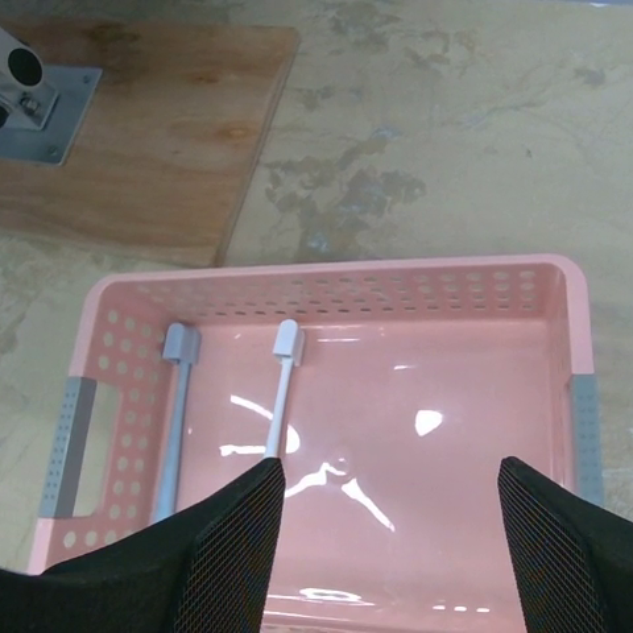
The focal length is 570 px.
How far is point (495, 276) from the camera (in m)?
0.319
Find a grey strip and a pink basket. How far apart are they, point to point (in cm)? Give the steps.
Grey strip: pixel (66, 460), depth ≈ 32.0 cm
Pink basket: pixel (442, 385), depth ≈ 37.4 cm
Difference in the image plane ≈ 21.9 cm
Depth difference = 37.4 − 32.0 = 5.4 cm
Straight-line distance = √(difference in the image plane² + depth difference²) = √(21.9² + 5.4²) = 22.6 cm
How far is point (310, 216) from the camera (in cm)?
43.5
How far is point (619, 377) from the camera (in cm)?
35.6
